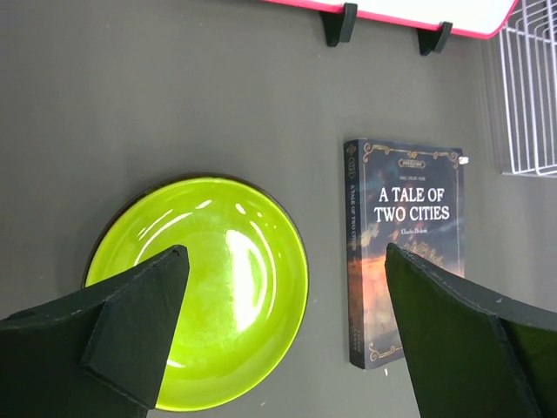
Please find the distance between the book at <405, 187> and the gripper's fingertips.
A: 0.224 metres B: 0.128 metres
A
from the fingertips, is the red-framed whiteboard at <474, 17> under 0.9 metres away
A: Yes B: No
A
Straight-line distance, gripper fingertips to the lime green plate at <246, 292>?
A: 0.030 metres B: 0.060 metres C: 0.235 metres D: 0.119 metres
D
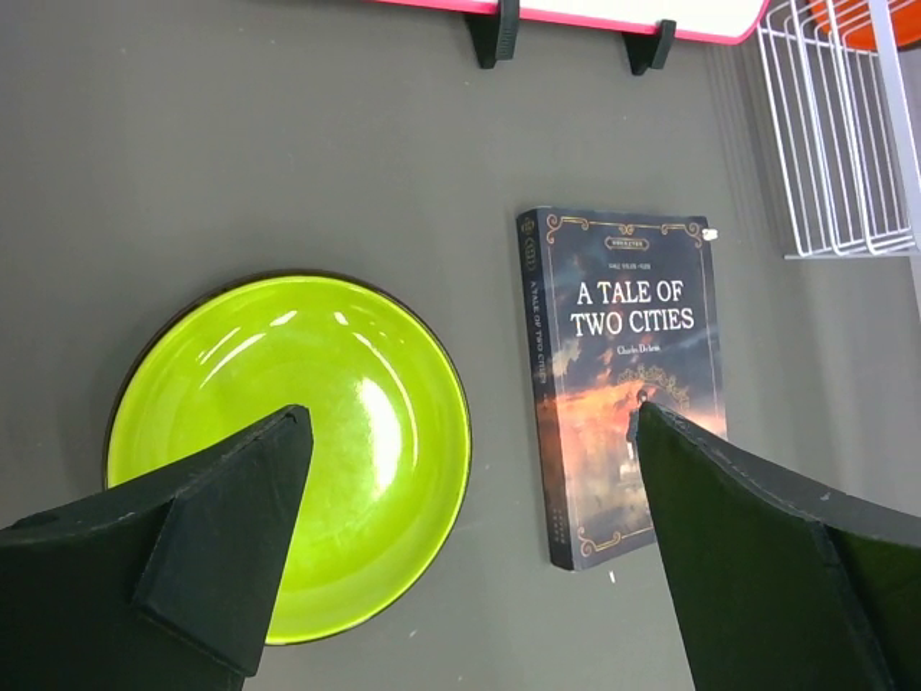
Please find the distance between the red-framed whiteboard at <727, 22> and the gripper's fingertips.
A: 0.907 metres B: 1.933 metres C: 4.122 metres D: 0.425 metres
D
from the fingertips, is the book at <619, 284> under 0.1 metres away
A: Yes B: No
B
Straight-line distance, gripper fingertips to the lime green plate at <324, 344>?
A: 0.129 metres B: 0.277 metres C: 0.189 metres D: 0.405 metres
A
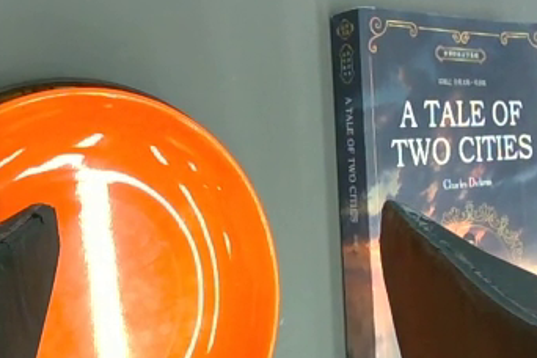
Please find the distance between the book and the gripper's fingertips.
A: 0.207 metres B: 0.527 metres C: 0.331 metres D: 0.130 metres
A
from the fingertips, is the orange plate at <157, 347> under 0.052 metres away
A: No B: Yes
A
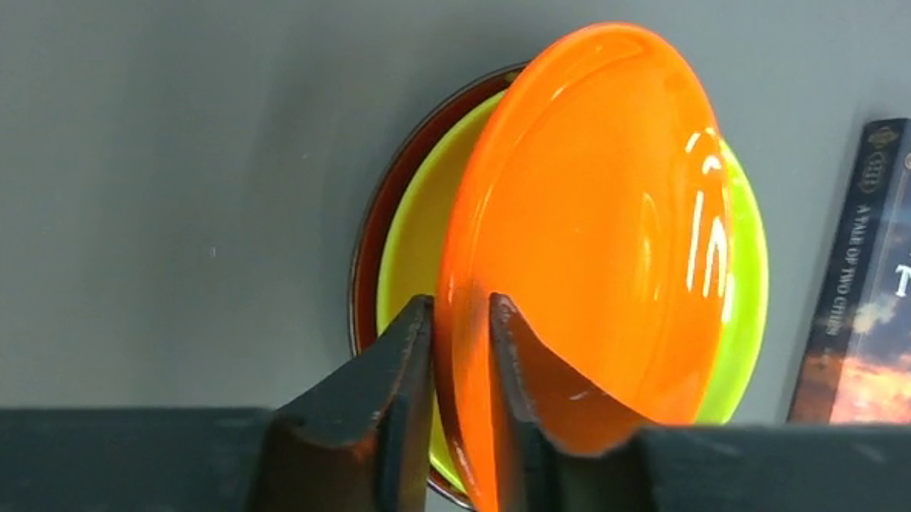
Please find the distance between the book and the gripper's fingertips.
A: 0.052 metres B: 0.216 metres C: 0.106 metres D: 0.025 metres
B
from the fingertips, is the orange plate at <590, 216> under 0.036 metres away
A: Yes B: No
B
